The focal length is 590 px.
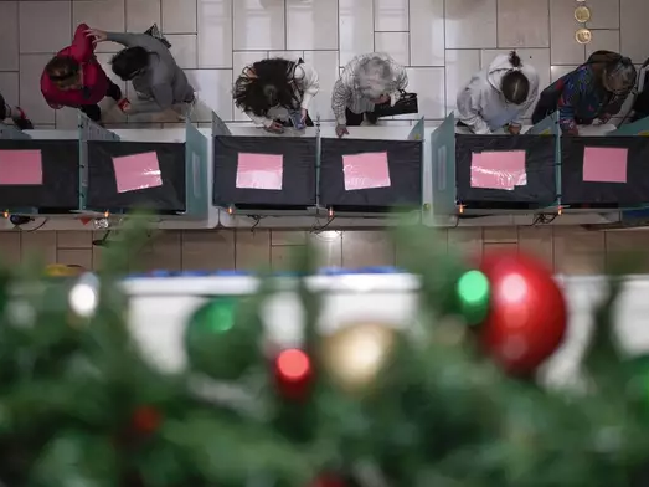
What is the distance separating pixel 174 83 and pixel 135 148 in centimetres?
96

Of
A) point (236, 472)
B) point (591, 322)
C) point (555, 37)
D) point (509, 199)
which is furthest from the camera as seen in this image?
point (555, 37)

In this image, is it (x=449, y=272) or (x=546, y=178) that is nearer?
(x=449, y=272)

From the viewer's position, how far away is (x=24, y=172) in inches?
115

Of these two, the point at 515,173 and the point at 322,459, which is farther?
the point at 515,173

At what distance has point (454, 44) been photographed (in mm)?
4284

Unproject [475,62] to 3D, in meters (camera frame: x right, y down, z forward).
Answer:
(1.10, -1.31, 4.27)

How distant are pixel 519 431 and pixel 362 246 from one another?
12.4 ft

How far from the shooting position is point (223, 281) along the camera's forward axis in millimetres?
817

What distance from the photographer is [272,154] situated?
2881 millimetres

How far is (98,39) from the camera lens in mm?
3454

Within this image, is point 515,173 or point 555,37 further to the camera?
point 555,37

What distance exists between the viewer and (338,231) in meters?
4.23

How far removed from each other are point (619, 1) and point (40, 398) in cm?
484

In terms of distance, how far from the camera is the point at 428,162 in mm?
3301

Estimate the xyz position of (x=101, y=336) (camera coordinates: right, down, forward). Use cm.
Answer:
(-21, 9, 56)

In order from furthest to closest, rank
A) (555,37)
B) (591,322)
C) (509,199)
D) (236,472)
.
1. (555,37)
2. (509,199)
3. (591,322)
4. (236,472)

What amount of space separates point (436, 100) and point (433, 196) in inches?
50.4

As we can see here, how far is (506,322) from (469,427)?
11cm

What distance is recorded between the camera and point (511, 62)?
3.21 meters

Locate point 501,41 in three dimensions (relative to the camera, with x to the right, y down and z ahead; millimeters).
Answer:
(1289, -1464, 4280)

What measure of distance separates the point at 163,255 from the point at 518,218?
2.44m

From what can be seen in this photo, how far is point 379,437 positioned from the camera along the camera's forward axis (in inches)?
19.4
